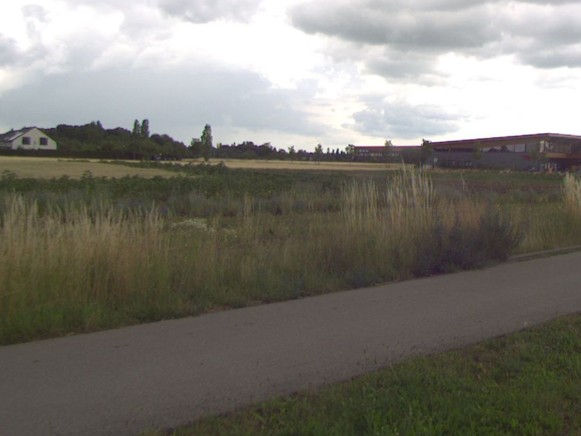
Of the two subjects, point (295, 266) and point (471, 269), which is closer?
point (295, 266)

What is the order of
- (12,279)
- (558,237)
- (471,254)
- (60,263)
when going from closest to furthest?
(12,279) → (60,263) → (471,254) → (558,237)

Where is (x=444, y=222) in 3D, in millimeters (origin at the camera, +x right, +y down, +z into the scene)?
(2500, 84, 9688)

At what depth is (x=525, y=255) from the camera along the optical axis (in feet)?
33.8

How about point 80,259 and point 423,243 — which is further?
point 423,243

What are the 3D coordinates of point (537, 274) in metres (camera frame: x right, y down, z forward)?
(3.55, 0.78, 8.53)

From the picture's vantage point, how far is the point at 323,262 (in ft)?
28.8

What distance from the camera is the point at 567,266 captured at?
30.0 ft

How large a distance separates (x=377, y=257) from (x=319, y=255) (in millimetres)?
921

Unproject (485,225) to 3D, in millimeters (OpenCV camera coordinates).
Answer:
(3323, 128, 10136)

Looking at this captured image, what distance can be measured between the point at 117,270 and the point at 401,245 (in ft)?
15.1

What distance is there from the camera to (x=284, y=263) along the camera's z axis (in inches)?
338

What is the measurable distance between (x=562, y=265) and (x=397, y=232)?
104 inches

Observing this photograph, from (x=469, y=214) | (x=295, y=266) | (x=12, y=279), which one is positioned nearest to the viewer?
(x=12, y=279)

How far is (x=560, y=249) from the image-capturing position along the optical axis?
10869 millimetres

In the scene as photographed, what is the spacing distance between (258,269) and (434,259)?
2.97 meters

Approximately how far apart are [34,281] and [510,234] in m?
7.25

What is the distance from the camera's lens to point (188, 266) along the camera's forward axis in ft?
24.4

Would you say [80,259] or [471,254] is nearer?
[80,259]

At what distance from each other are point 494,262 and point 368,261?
232 centimetres

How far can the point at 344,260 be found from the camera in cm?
878

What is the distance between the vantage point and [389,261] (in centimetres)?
901

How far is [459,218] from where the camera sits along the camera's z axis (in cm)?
970
